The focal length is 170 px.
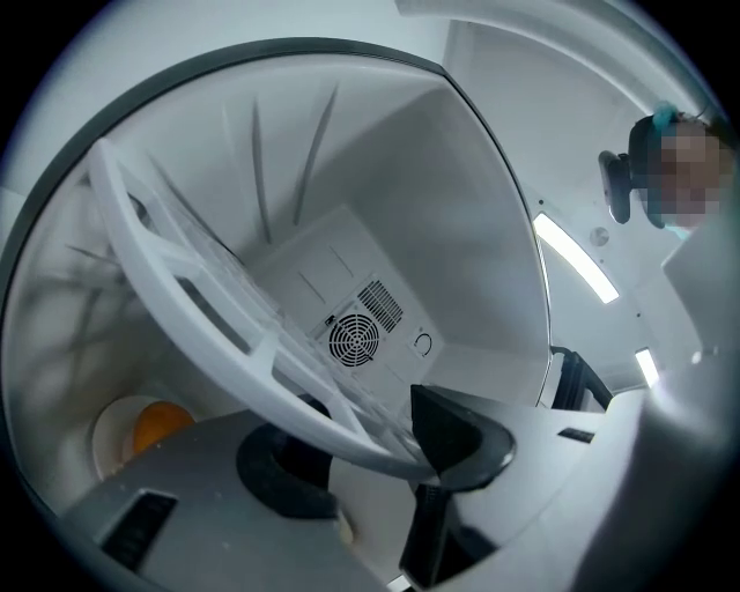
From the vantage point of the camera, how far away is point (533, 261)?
0.436 ft

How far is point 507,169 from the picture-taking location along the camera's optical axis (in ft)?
0.336

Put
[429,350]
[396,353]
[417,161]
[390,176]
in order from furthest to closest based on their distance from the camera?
[429,350], [396,353], [390,176], [417,161]

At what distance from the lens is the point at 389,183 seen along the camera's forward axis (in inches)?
7.26

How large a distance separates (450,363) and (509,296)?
0.182 metres

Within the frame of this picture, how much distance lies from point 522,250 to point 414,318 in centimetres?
20.8

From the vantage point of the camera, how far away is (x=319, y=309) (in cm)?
23.3

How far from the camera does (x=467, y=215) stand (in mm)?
152

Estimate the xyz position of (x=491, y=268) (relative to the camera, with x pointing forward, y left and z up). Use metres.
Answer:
(0.173, -0.134, 0.033)

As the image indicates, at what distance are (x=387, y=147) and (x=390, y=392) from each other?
34.9 cm

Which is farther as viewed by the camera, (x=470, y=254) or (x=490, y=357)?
(x=490, y=357)

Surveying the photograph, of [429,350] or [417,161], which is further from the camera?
[429,350]

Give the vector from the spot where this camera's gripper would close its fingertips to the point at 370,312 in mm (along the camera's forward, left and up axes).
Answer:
(160, 11, 30)

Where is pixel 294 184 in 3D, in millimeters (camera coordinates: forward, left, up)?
(111, 59, 85)

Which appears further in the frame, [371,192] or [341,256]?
[341,256]

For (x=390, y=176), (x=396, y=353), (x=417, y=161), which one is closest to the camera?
(x=417, y=161)

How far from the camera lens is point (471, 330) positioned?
27.3cm

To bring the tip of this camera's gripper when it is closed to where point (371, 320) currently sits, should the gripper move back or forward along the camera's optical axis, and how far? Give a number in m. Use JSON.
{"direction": "forward", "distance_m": 0.154}

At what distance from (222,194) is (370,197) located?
19.1 cm

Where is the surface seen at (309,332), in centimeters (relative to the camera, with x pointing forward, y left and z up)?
(22.5, 8.5, -4.7)

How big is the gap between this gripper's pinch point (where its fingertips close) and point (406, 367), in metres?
0.214

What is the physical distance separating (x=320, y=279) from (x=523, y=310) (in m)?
0.266

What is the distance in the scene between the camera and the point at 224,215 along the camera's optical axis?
80mm

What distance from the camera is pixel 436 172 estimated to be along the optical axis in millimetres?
141

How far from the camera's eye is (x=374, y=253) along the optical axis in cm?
27.3

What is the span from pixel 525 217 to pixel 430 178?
0.316 feet

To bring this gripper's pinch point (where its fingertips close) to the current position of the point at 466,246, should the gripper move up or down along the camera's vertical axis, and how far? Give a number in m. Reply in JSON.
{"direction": "up", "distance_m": 0.111}
